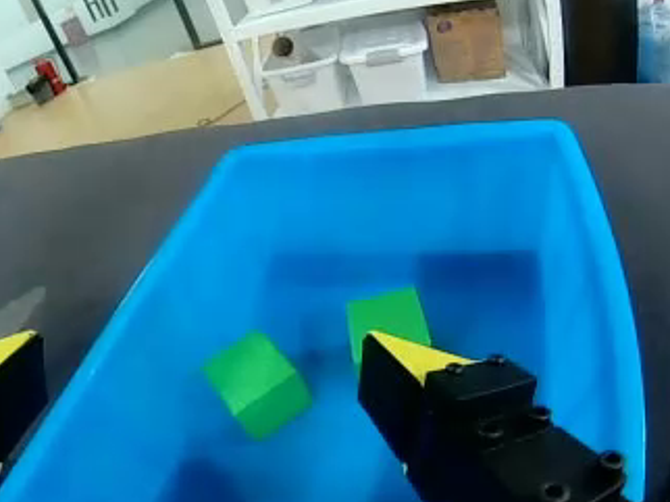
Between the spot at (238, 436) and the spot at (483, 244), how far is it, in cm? 14.9 centimeters
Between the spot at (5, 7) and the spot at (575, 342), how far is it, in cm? 476.8 centimeters
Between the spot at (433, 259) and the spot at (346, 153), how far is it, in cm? 7.5 centimeters
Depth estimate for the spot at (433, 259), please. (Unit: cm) 23.0 centimeters
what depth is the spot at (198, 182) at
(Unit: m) 0.343 meters
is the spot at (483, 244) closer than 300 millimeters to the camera yes
